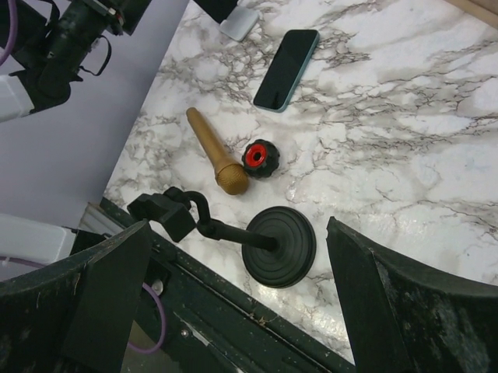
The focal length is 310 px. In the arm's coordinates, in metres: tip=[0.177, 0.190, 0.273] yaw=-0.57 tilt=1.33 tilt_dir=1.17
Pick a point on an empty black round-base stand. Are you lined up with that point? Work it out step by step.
Empty black round-base stand: at (280, 245)
Where the gripper would land if lowered straight down: (378, 278)
Error right in the picture ≈ -0.114 m
Error up in the picture ≈ 0.052 m
Picture right, in the arm's axes = (cos(yaw), sin(yaw)) = (cos(-0.57), sin(-0.57)) = (0.842, -0.540)
Picture up, in the arm's axes = (-sin(yaw), cos(yaw)) = (0.540, 0.842)
Move = error right × picture right + error up × picture up = -0.114 × (0.842, -0.540) + 0.052 × (0.540, 0.842) = (-0.068, 0.105) m
Target = tip + move = (0.177, 0.190) + (-0.068, 0.105) = (0.109, 0.295) m
Length of the move = √((-0.068)² + 0.105²) = 0.125 m
Lined up (within 0.02 m)? 0.125 ≥ 0.02, so no
